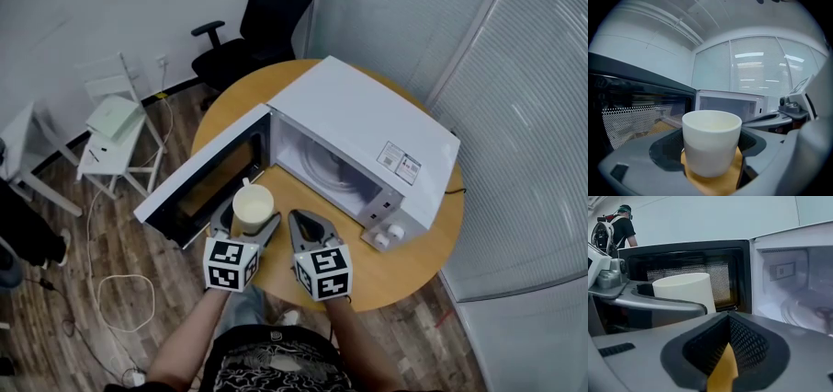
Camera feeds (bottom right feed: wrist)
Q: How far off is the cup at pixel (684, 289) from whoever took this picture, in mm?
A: Its depth is about 117 millimetres.
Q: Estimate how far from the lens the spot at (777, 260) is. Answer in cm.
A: The spot at (777, 260) sits about 30.3 centimetres away.
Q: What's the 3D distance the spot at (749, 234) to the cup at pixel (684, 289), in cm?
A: Around 170.5 centimetres, point to point.
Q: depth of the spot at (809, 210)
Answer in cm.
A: Approximately 66.0 centimetres.
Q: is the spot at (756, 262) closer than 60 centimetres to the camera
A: yes
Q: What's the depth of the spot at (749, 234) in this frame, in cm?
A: The depth is 141.1 centimetres.
